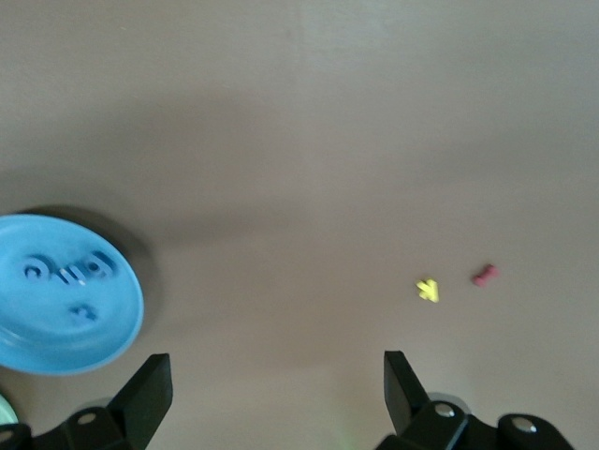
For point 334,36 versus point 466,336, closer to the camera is point 334,36.
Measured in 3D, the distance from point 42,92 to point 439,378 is 24.2in.
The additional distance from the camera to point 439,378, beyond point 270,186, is 6.1in.
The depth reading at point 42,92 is 13.0in.
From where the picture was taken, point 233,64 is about 13.6in away.
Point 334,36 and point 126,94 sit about 8.1in from each other.
